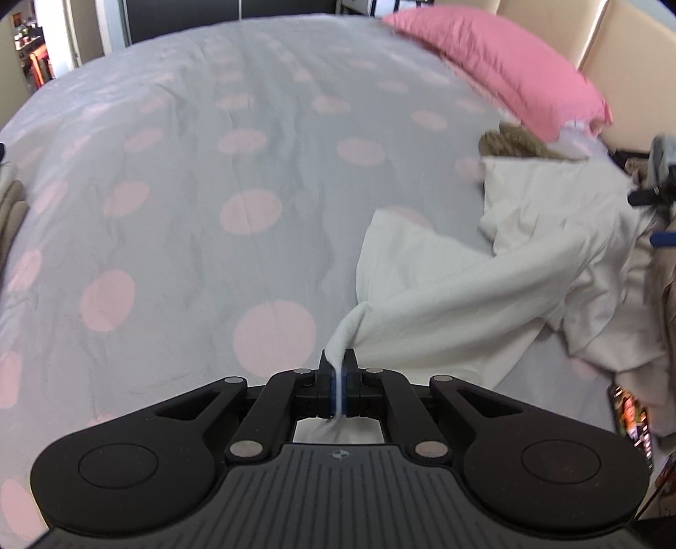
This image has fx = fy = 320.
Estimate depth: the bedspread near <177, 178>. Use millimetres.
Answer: Roughly 351 mm
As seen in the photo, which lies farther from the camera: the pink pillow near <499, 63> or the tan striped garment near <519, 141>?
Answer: The pink pillow
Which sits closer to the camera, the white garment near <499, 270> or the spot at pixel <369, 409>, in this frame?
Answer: The spot at pixel <369, 409>
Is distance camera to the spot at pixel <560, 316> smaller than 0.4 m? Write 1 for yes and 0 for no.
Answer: 1
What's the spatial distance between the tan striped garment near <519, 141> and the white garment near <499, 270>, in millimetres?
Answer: Roughly 394 mm
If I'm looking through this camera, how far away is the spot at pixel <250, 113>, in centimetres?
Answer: Roughly 44.8 cm
